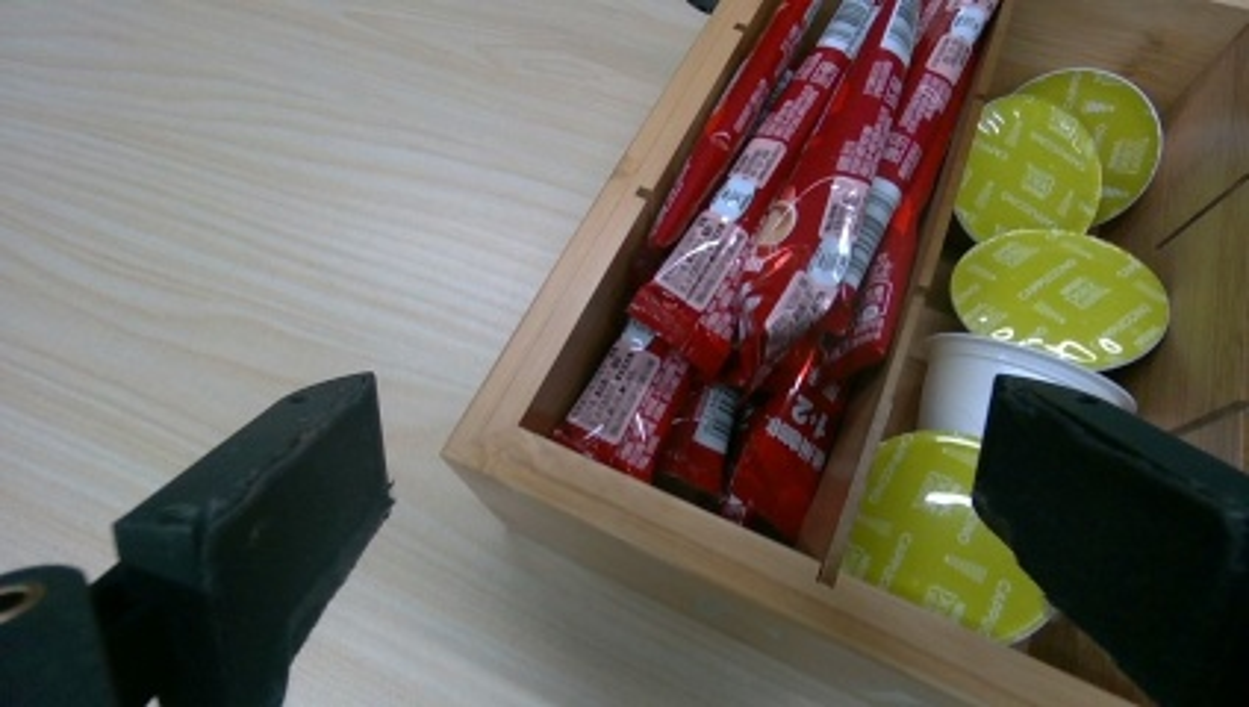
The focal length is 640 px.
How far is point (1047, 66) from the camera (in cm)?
22.5
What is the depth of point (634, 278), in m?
0.168
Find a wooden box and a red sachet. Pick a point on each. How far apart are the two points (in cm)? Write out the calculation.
Wooden box: at (764, 590), depth ~ 12.0 cm
Red sachet: at (617, 422), depth ~ 16.1 cm
Gap across the image ~ 3.9 cm
Depth gap = 16.1 - 12.0 = 4.1 cm
Total distance = sqrt(gap across the image**2 + depth gap**2) = sqrt(3.9**2 + 4.1**2) = 5.7 cm
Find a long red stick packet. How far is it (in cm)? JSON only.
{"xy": [799, 248], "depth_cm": 15.3}
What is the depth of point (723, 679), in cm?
18.0
